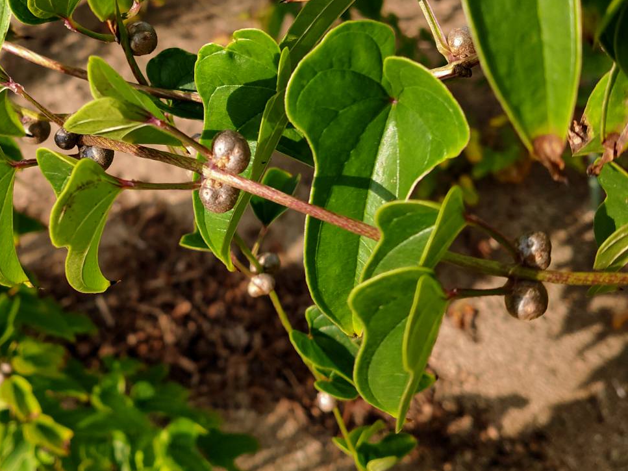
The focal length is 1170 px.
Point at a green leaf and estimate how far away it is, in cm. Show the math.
Location: (364, 145)
Edge pixels: (334, 319), (384, 25)
Apparent size = sqrt((384 - 334)^2 + (319 - 25)^2) = 298 px
Real size ≈ 7.5 cm
Distance = focal length * real size / apparent size = 1170 * 7.5 / 298 = 29.4 cm
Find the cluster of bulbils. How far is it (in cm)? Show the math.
Location: (529, 289)
Edge pixels: (523, 319), (538, 230)
Apparent size = sqrt((538 - 523)^2 + (319 - 230)^2) = 90 px
Real size ≈ 2.2 cm
Distance = focal length * real size / apparent size = 1170 * 2.2 / 90 = 28.6 cm
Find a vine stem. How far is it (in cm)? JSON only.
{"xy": [85, 75], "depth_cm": 34.5}
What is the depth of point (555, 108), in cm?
23.6
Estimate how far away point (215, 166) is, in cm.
30.2
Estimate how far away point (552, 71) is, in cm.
23.8
